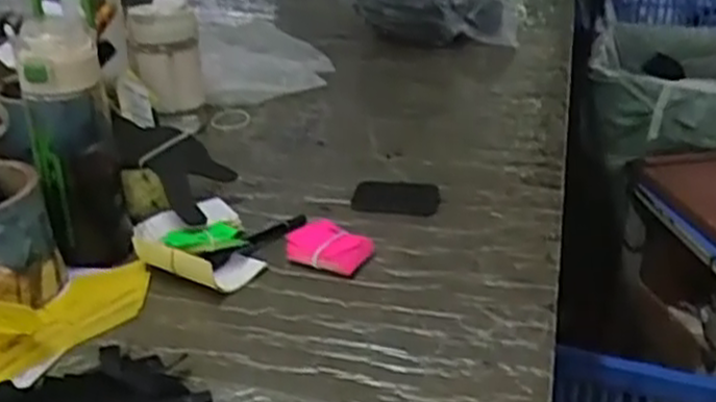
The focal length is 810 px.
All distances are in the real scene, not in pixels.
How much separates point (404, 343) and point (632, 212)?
0.859m

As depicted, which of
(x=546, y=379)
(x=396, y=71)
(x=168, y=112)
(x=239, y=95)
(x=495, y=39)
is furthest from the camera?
(x=495, y=39)

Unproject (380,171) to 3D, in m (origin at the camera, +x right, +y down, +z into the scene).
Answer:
(0.026, -0.033, 0.907)

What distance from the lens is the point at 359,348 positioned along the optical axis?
62.5 centimetres

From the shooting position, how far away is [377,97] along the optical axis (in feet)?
3.824

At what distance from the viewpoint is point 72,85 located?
657 millimetres

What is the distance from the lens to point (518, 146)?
98.4 centimetres

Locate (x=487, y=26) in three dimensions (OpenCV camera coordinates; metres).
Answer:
(0.216, -0.291, 1.347)

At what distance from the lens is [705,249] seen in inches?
45.26

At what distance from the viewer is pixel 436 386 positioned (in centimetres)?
58.2

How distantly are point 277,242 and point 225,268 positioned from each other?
65mm

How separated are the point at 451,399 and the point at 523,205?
303 millimetres

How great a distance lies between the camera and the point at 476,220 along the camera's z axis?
794 mm

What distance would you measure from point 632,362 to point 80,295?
0.571 metres

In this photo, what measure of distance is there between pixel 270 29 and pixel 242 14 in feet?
0.292

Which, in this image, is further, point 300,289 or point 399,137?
point 399,137

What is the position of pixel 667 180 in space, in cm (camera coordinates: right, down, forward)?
(52.8, -3.5, 137.4)

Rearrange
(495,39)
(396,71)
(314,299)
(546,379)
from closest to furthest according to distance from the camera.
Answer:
(546,379), (314,299), (396,71), (495,39)

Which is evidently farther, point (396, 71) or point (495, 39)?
point (495, 39)

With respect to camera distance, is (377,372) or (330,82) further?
(330,82)

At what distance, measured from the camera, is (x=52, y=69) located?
64.5 centimetres

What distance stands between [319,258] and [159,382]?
19.6cm

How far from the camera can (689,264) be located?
135.8 centimetres
